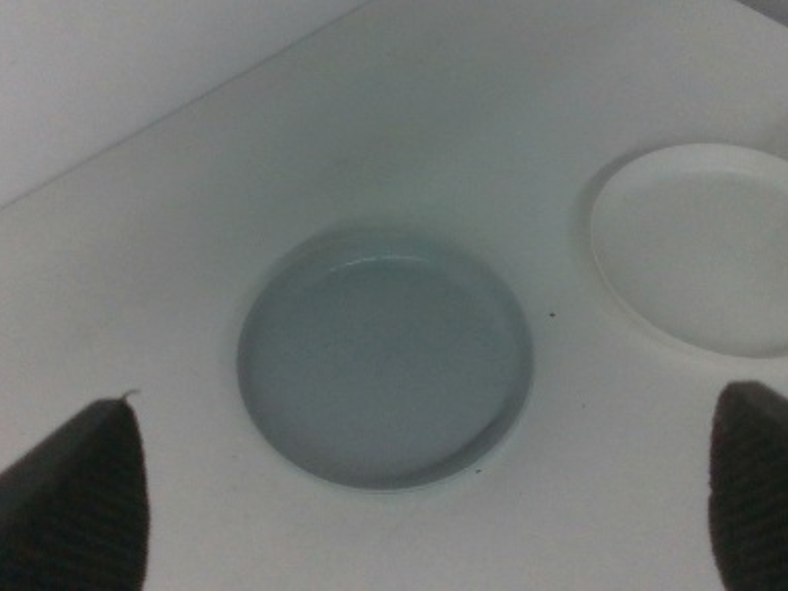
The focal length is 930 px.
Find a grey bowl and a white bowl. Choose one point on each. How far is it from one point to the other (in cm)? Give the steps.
Grey bowl: pixel (384, 356), depth ≈ 59.5 cm
White bowl: pixel (731, 247), depth ≈ 63.7 cm
Gap in the image plane ≈ 24.6 cm
Depth gap = 63.7 - 59.5 = 4.2 cm
Distance = sqrt(gap in the image plane^2 + depth gap^2) = sqrt(24.6^2 + 4.2^2) = 25.0 cm
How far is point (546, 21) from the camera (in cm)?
80.3
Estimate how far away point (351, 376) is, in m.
0.586
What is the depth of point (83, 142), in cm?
70.8
